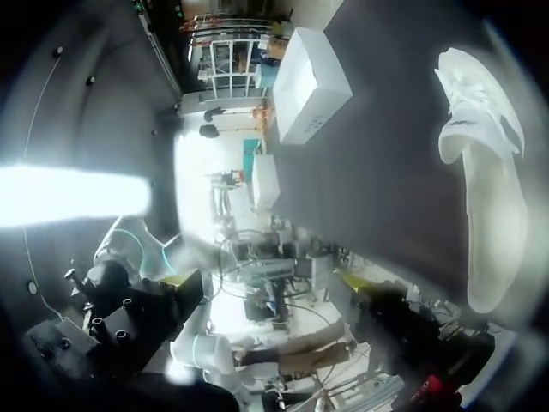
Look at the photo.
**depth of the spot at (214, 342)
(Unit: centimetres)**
41.3cm or so.

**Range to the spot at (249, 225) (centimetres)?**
436.5cm from the camera.

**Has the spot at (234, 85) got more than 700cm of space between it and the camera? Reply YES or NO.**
NO.

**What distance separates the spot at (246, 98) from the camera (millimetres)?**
Estimated at 4391mm.

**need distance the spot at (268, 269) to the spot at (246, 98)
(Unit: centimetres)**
They're about 445.3cm apart.

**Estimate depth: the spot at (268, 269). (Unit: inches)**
Its depth is about 85.2in.

